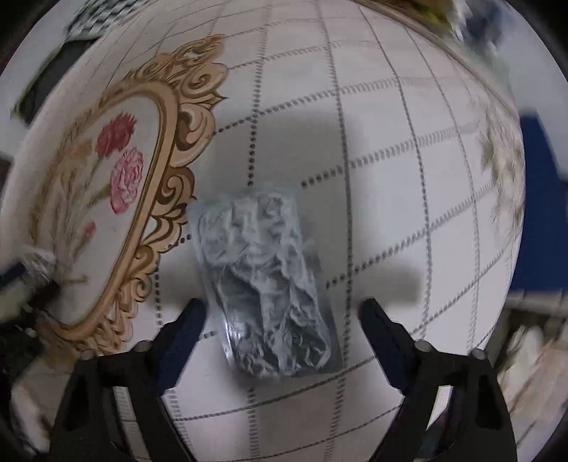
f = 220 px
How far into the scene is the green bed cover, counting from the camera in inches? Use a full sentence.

I can't tell, because I don't see any green bed cover.

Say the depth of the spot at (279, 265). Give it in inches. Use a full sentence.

The range from the camera to the spot at (279, 265) is 4.8 inches.

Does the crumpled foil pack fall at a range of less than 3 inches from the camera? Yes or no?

No

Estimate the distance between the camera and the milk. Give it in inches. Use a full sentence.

I can't see the milk here.

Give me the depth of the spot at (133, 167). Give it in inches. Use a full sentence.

The distance between the lens and the spot at (133, 167) is 4.8 inches.

